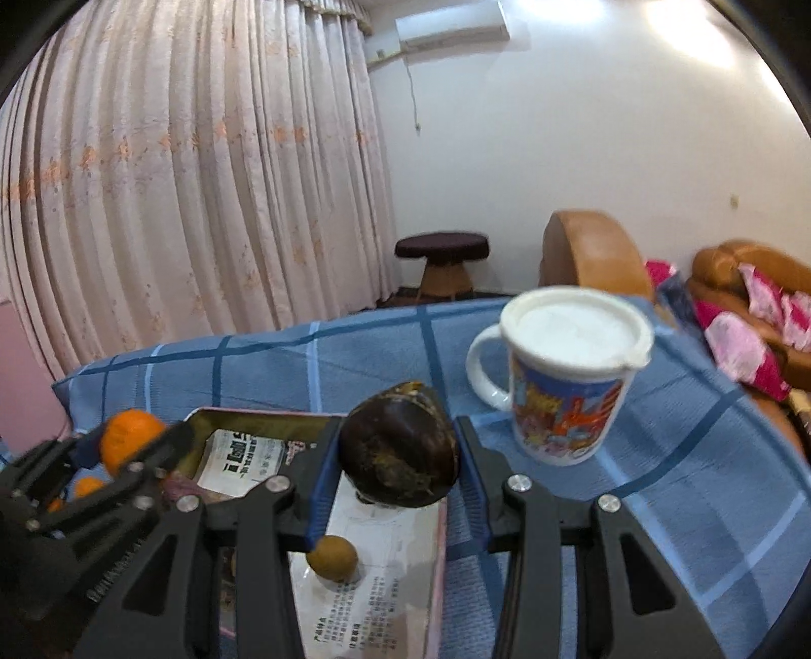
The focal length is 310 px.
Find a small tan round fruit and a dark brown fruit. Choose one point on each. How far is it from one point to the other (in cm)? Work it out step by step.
Small tan round fruit: at (332, 558), depth ~ 12.8 cm
Dark brown fruit: at (399, 446), depth ~ 9.4 cm
Difference in the image plane ~ 8.2 cm
Depth difference = 12.8 - 9.4 = 3.4 cm
Total distance = sqrt(difference in the image plane**2 + depth difference**2) = sqrt(8.2**2 + 3.4**2) = 8.9 cm
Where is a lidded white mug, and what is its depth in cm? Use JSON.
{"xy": [568, 380], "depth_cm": 14.1}
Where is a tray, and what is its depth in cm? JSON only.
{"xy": [264, 416], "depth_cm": 20.8}
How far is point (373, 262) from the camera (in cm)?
224.7
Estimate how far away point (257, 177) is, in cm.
120.0
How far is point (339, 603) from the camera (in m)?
0.120
